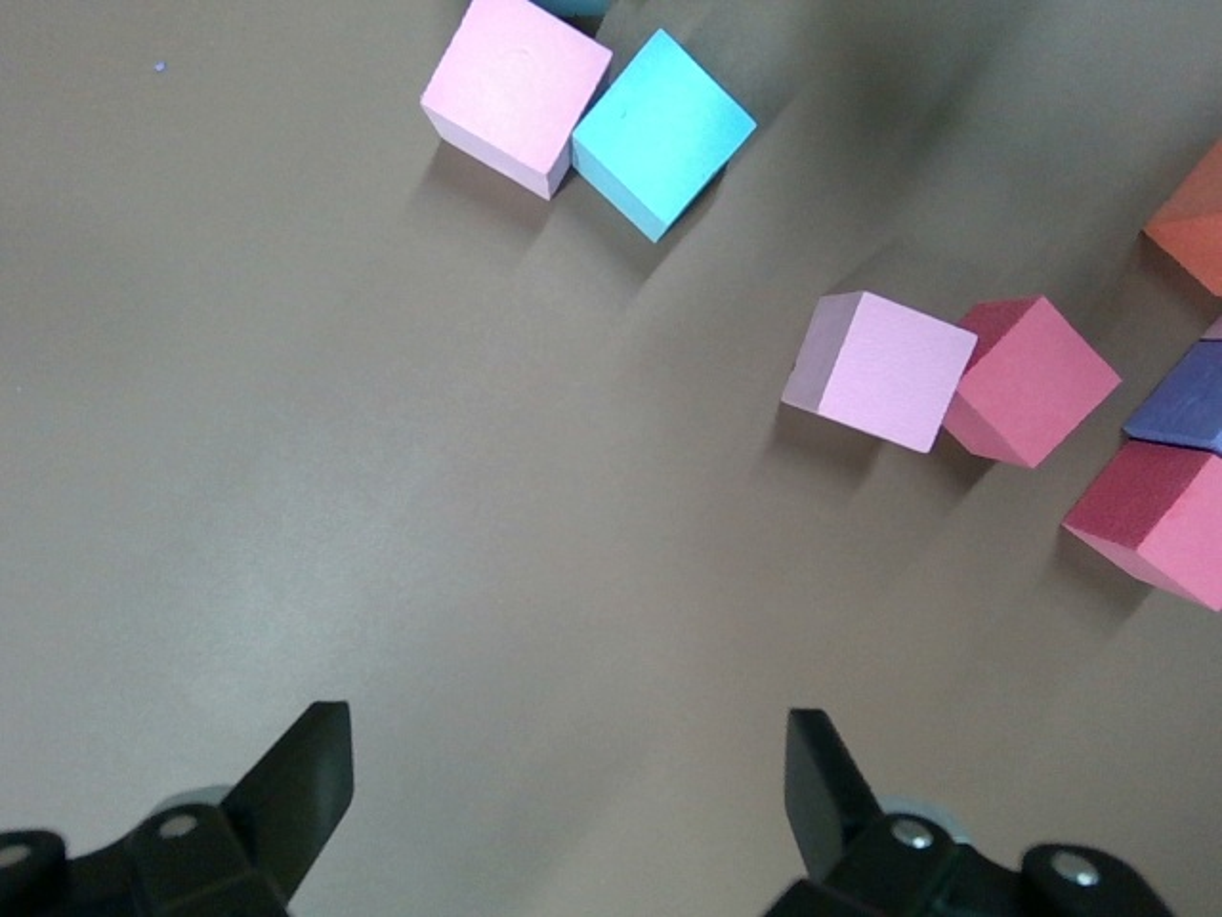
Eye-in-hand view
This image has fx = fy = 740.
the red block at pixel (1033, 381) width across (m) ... 0.077
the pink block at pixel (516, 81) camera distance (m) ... 0.319
